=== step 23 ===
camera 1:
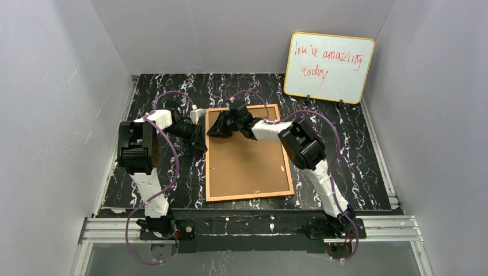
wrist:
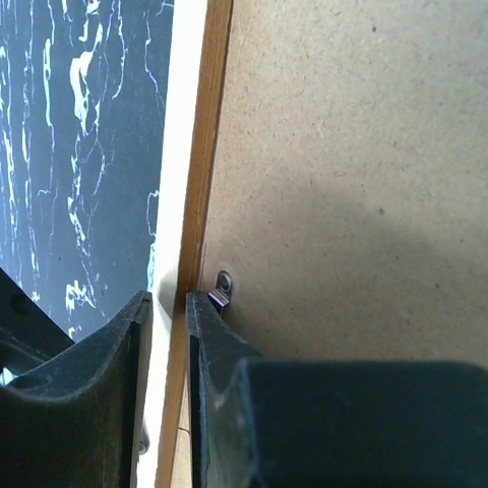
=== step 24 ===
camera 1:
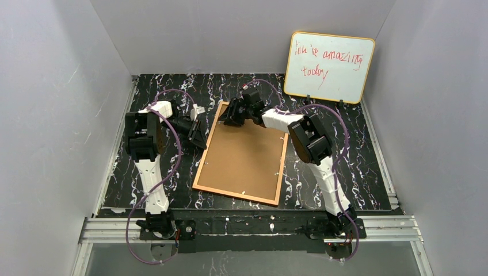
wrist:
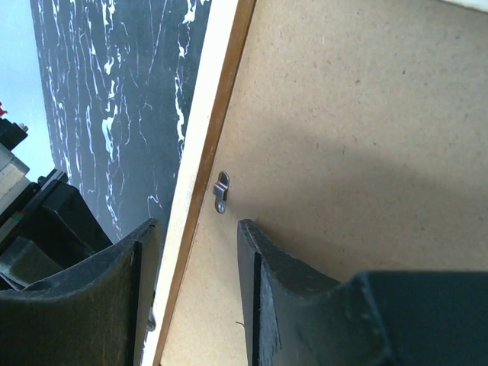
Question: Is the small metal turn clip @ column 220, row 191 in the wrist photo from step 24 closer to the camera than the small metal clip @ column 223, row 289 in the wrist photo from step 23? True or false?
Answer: False.

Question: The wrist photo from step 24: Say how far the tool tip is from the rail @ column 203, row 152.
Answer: 3.7 cm.

